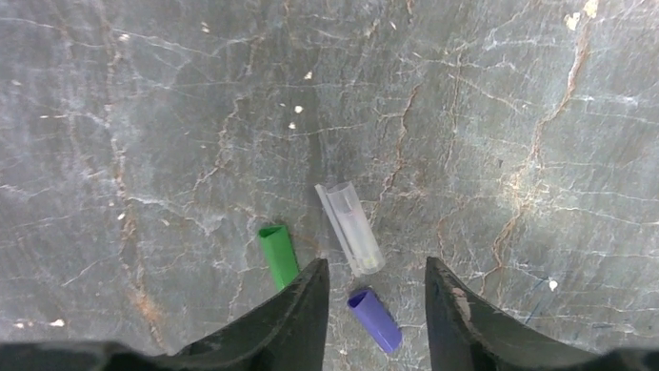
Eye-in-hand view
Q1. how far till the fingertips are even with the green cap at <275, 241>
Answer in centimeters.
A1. Approximately 2.4 centimeters.

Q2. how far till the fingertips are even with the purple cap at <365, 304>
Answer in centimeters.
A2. Approximately 0.7 centimeters.

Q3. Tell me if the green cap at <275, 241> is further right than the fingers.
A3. Nope.

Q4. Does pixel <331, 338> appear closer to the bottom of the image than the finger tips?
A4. Yep.

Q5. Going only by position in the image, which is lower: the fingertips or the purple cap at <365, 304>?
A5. The purple cap at <365, 304>.

